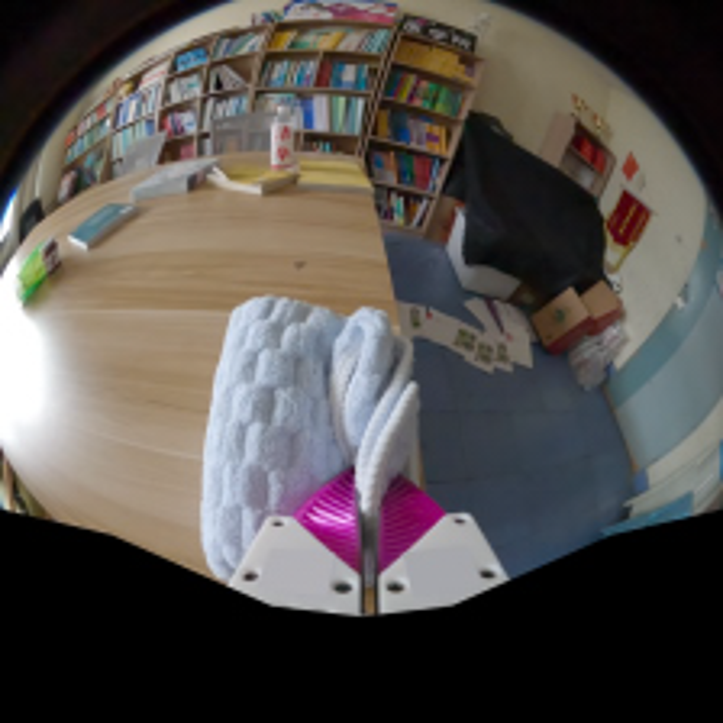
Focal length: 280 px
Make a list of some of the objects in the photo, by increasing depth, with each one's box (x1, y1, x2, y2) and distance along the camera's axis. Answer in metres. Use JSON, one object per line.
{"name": "white bottle", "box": [271, 107, 294, 171], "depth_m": 0.497}
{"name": "open book", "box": [207, 168, 297, 194], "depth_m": 0.525}
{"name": "open book", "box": [297, 158, 374, 194], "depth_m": 0.617}
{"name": "cardboard box", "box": [533, 287, 591, 355], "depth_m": 1.392}
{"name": "black cloth", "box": [442, 113, 607, 300], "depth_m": 1.401}
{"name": "wooden bookshelf", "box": [255, 19, 397, 155], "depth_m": 1.540}

